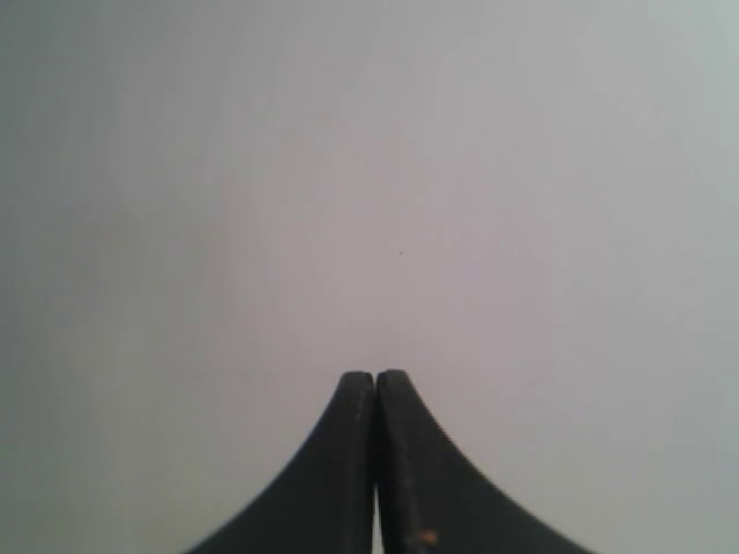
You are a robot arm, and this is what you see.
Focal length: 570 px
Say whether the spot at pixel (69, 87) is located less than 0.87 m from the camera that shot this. yes
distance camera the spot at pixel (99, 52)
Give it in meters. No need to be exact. Roughly 0.35 m.
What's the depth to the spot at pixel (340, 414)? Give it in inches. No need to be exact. Looks like 4 in.
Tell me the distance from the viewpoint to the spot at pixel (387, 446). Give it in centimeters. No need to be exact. Roughly 9 cm from the viewpoint.
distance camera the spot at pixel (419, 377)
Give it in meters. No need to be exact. 0.36 m.
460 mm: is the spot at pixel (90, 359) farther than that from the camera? no
